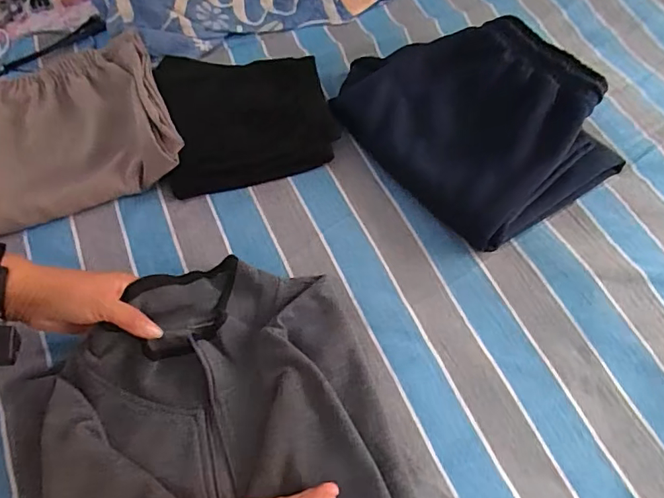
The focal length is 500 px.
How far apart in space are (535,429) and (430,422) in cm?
10.7

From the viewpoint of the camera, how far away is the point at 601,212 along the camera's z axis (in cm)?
64.2

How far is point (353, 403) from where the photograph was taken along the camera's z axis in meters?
0.506

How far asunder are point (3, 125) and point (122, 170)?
0.173 meters

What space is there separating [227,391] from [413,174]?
0.346 meters

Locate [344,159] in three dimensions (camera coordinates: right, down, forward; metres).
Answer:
(0.017, -0.118, 0.667)

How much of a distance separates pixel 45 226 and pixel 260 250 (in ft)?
0.853

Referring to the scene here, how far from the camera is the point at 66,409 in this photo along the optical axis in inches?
18.37

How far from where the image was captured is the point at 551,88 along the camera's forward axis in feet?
2.135

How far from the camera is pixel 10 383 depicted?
49.1cm

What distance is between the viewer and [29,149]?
24.69 inches

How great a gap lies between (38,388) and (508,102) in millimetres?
628

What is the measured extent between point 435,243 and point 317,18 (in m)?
0.437

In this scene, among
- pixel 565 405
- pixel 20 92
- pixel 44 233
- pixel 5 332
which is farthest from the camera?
pixel 20 92

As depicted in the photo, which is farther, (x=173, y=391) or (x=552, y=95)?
(x=552, y=95)

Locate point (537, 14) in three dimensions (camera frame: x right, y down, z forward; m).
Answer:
(0.329, -0.375, 0.823)

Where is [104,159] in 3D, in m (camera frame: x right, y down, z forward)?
(-0.288, -0.114, 0.633)

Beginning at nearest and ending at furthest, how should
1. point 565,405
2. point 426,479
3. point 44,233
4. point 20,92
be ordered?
1. point 426,479
2. point 565,405
3. point 44,233
4. point 20,92

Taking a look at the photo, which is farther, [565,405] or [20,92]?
[20,92]

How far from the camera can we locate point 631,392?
0.538 meters

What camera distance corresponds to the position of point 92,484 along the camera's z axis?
1.494ft

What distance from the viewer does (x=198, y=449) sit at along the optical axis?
48.1cm
